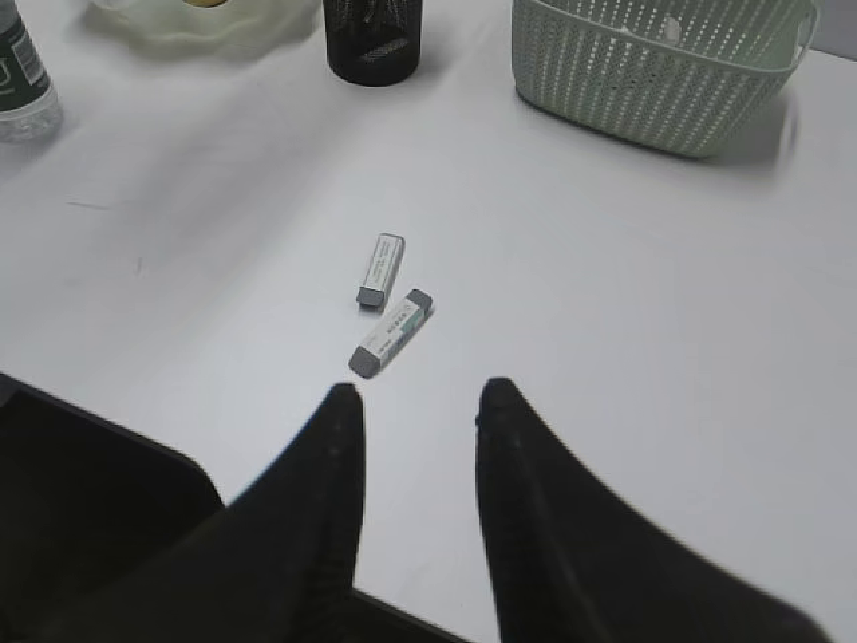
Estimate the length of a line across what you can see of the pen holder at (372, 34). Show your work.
True size ~ 7.0 cm
Edge pixels: (327, 43), (419, 43)
Apparent size = 419 - 327 = 92 px
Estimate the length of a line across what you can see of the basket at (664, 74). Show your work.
True size ~ 18.0 cm
Edge pixels: (516, 79), (788, 79)
Apparent size = 788 - 516 = 272 px
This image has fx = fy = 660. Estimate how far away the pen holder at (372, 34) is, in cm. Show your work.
Distance = focal length * true size / apparent size = 660 * 7.0 / 92 = 50.2 cm
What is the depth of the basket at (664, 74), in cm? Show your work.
Distance = focal length * true size / apparent size = 660 * 18.0 / 272 = 43.7 cm
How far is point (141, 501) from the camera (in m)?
0.32
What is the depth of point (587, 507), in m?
0.08
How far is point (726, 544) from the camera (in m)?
0.32
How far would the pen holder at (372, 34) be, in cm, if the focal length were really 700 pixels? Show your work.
Distance = focal length * true size / apparent size = 700 * 7.0 / 92 = 53.3 cm
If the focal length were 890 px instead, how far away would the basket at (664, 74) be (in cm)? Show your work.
Distance = focal length * true size / apparent size = 890 * 18.0 / 272 = 58.9 cm
